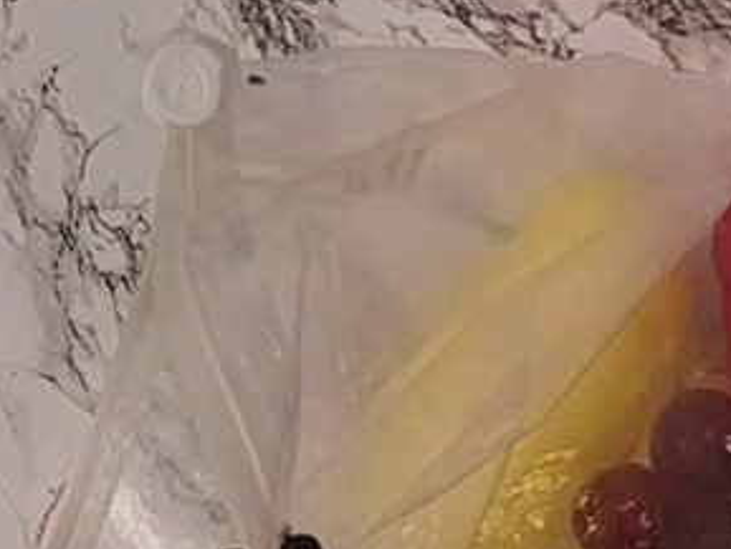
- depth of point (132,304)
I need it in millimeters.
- Approximately 308 mm.
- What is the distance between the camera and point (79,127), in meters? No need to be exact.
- About 0.35 m from the camera.
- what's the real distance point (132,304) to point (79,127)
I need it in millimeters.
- ~88 mm
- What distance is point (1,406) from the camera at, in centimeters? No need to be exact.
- About 31 cm from the camera.
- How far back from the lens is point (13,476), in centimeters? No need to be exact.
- Looks like 30 cm.
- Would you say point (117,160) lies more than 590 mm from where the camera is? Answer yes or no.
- No.
